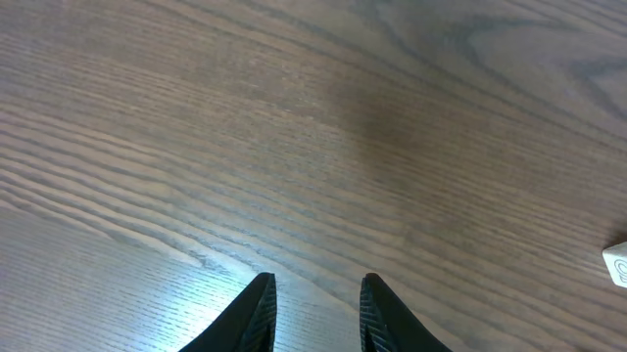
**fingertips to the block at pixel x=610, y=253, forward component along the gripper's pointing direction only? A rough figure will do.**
about 13 cm

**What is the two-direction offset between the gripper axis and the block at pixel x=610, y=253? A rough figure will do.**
right: 24 cm; down: 10 cm

